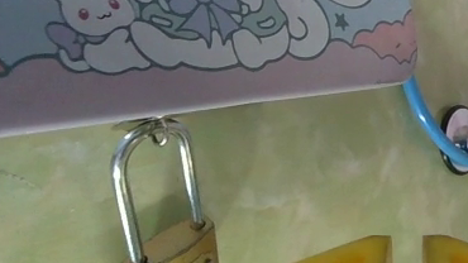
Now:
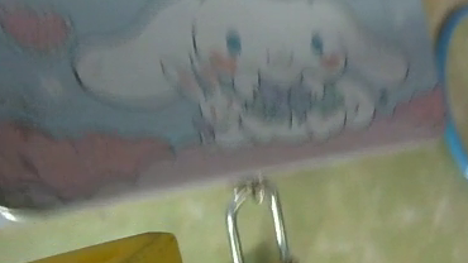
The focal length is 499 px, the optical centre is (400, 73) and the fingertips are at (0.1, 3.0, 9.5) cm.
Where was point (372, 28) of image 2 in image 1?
out of view
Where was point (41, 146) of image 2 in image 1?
out of view
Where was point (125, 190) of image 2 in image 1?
out of view
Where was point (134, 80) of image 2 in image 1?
out of view
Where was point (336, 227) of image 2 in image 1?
[266, 178]
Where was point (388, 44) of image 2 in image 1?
out of view
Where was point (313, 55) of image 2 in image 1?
out of view
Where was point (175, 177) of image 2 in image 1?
[12, 112]
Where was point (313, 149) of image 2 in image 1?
[240, 81]
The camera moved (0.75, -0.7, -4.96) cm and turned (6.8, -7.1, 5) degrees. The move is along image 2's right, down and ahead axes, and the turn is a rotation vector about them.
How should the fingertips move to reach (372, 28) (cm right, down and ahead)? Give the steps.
In image 1: out of view, so can't triangulate
Estimated depth ≈ 21.8 cm
Right of the camera = (x - centre x) · depth / focal length = (372 - 400) · 21.8 / 499 = -1.2 cm
Down from the camera = (y - centre y) · depth / focal length = (28 - 73) · 21.8 / 499 = -2.0 cm
From the fingertips = (right, down, depth) - fingertips = (-1.2, -2.0, 21.8) - (0.1, 3.0, 9.5) = (-1.3, -5.0, 12.3) cm
Between the fingers? no
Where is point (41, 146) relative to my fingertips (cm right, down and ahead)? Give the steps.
In image 1: out of view, so can't triangulate
Estimated depth ≈ 12.5 cm
Right of the camera = (x - centre x) · depth / focal length = (41 - 400) · 12.5 / 499 = -9.0 cm
Down from the camera = (y - centre y) · depth / focal length = (146 - 73) · 12.5 / 499 = 1.8 cm
From the fingertips = (right, down, depth) - fingertips = (-9.0, 1.8, 12.5) - (0.1, 3.0, 9.5) = (-9.1, -1.2, 3.0) cm
Between the fingers? no
